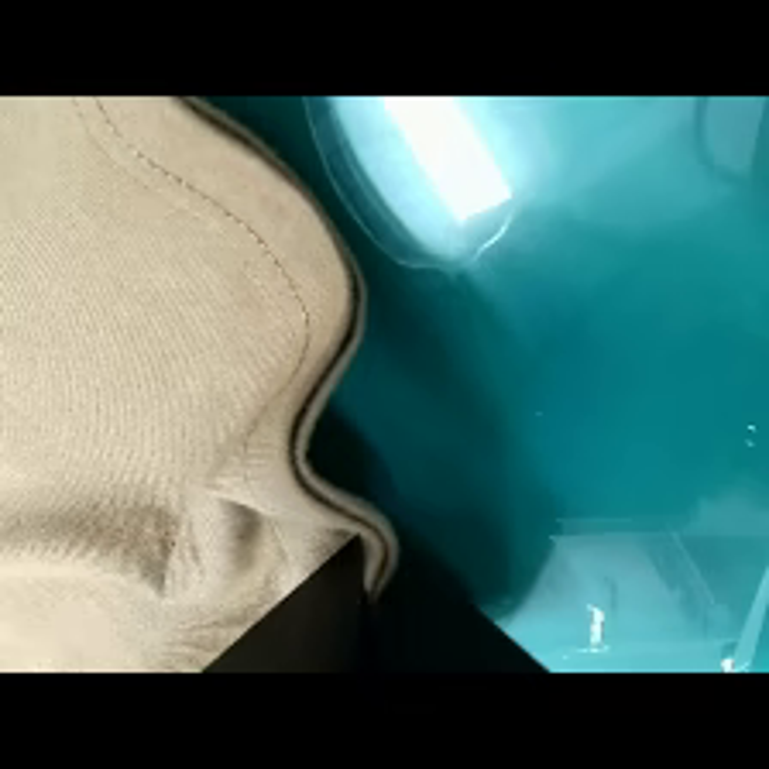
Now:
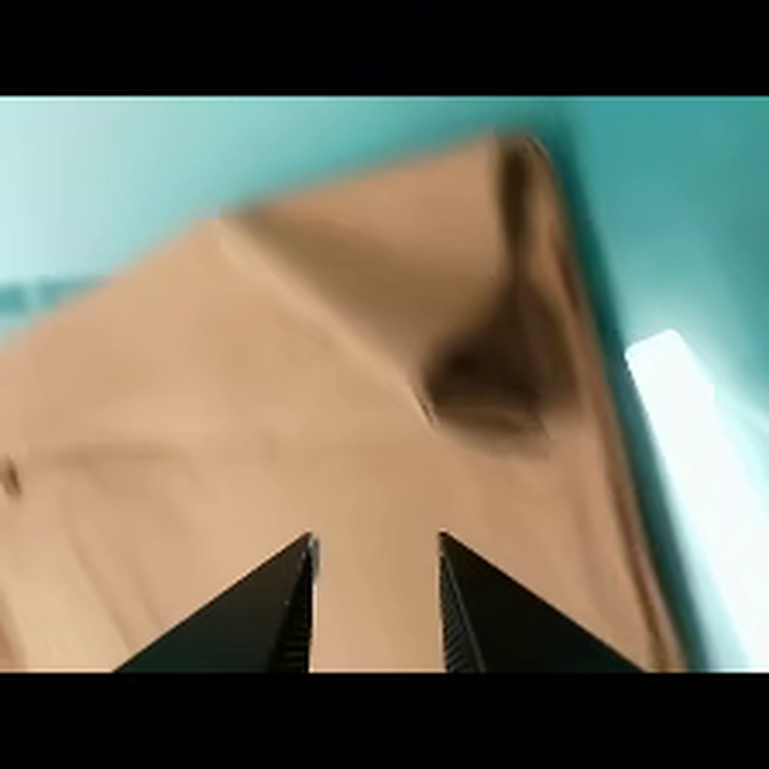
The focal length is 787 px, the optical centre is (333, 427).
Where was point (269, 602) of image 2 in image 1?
on the gripper
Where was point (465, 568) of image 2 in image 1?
on the gripper
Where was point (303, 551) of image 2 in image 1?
on the gripper
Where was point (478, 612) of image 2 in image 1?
on the gripper
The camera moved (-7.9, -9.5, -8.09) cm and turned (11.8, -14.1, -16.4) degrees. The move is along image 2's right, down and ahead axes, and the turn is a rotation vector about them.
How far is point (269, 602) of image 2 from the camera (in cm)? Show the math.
In image 1: it moves with the camera, so can't triangulate
Depth by eye ≈ 12.7 cm
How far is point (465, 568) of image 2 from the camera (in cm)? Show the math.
In image 1: it moves with the camera, so can't triangulate
Depth by eye ≈ 13.8 cm
